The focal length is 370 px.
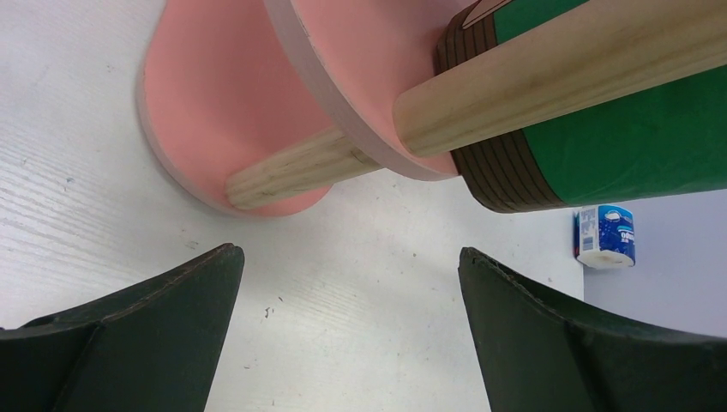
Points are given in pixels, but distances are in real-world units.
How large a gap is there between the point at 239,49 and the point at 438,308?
1.180 feet

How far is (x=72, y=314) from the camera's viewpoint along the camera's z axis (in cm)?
7.8

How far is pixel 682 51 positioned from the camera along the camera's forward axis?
0.094m

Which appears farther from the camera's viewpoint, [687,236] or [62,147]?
[687,236]

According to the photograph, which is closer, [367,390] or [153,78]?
[153,78]

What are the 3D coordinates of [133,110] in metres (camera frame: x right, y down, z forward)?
(-0.164, -0.072, 0.263)

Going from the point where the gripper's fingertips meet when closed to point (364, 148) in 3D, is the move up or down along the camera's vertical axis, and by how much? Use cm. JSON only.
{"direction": "up", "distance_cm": 4.3}

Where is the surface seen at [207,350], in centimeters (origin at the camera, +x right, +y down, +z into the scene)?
(-4.9, 4.5, 11.7)

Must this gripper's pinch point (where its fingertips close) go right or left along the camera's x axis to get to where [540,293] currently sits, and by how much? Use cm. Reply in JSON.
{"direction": "right", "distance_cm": 5.0}

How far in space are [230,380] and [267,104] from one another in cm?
22.0

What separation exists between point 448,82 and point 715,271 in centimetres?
89.1

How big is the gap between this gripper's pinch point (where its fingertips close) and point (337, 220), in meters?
0.227

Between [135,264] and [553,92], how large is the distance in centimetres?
26.4

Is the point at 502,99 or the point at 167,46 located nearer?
the point at 502,99

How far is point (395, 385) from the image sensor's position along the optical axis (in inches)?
15.59

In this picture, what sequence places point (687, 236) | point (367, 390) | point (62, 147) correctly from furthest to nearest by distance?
point (687, 236) > point (367, 390) > point (62, 147)

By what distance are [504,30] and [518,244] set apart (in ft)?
1.808

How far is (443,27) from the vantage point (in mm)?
189

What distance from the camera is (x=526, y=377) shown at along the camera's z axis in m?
0.088

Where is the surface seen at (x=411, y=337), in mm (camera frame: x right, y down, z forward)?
(57, 145, 422)

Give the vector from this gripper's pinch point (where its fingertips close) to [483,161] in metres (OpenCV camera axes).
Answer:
(0.061, -0.039, 0.018)

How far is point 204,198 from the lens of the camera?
26.8 centimetres

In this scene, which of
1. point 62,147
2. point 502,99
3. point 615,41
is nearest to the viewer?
point 615,41

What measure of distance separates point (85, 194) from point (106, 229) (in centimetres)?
2.6

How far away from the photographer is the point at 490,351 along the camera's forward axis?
113 mm

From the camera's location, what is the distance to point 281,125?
31.3 centimetres

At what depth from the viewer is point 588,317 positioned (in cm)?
7.8
